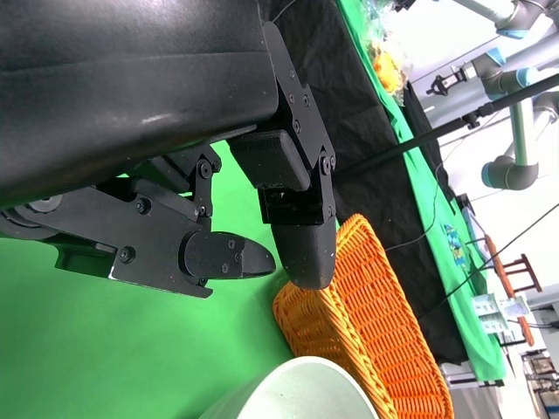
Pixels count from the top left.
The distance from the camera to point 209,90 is 0.066 m.
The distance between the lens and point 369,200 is 0.916 m.
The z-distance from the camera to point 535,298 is 1.356 m.
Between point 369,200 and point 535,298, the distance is 0.973 m.
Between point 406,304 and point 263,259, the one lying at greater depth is point 406,304.
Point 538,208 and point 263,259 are 2.022 m apart.
